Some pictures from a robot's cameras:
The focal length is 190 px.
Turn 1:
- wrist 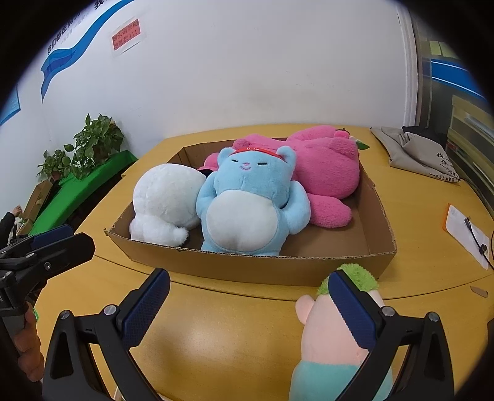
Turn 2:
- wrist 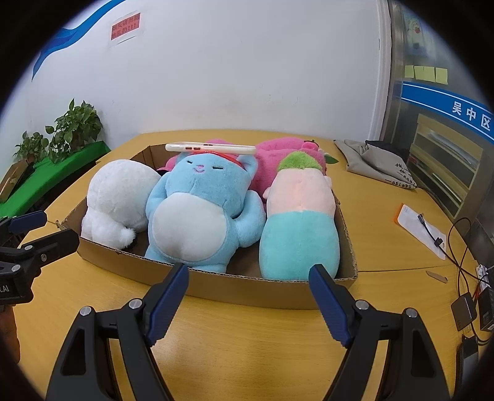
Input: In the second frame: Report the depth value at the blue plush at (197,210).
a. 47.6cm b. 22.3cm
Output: b
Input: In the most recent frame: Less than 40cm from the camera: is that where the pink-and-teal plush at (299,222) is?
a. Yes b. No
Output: a
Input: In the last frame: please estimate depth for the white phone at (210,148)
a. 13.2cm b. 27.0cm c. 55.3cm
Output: b
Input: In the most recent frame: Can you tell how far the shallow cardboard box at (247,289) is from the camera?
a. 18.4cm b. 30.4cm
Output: a
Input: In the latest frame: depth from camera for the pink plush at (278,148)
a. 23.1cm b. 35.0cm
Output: b
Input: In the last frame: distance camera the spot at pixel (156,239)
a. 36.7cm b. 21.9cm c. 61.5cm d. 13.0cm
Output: b
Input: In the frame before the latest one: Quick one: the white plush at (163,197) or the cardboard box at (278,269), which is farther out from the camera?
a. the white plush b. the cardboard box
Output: a
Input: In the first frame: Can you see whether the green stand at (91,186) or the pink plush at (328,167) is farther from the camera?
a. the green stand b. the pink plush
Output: a
